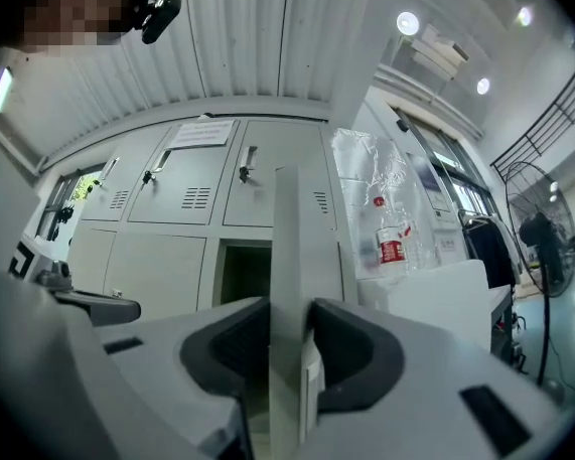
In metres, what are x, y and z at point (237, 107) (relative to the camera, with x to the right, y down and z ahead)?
(-0.464, -1.106, 1.123)

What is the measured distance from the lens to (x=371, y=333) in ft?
0.197

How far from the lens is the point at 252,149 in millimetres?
419

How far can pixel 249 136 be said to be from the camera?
0.442 m

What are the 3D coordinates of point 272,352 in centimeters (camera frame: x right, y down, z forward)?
(-1.2, 9.0, 9.5)

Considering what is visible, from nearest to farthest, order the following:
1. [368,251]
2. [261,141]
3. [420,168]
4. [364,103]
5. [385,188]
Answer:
[368,251] → [261,141] → [385,188] → [420,168] → [364,103]

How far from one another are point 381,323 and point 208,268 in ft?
1.001

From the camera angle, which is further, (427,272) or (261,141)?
(261,141)

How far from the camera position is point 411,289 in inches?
9.67

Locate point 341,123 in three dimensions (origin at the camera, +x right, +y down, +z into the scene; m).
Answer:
(0.507, -1.008, 1.212)

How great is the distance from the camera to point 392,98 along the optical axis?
2.345m

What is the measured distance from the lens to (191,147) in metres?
0.409

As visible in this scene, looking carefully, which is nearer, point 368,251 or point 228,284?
point 228,284

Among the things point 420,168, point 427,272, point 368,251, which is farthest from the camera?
point 420,168

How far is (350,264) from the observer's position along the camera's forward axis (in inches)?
12.28

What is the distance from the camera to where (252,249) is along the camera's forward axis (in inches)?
13.78

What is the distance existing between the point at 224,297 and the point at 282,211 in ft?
0.914

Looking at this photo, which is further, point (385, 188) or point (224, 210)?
point (385, 188)

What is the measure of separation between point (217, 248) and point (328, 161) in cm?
38.5

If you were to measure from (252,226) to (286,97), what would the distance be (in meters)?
1.551

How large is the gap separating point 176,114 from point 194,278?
169.7 centimetres

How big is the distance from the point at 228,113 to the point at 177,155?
45.77 inches

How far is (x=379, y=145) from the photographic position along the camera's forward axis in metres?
0.613
